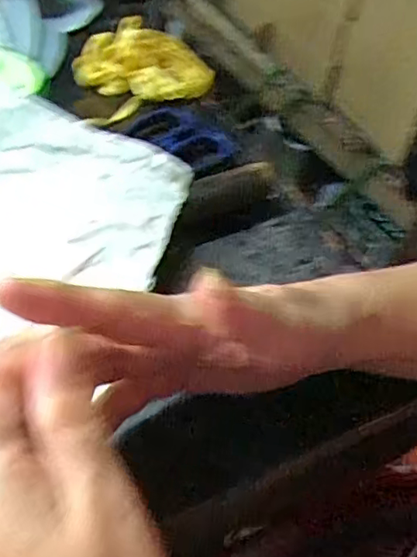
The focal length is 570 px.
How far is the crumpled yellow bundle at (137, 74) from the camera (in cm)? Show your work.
Edge pixels: (86, 120), (215, 79)
Physical size ≈ 12.0 cm
Size in the image = sqrt((215 - 86)^2 + (120 - 79)^2) = 135 px
Depth = focal length * physical size / size in the image = 570 * 12.0 / 135 = 50.7 cm
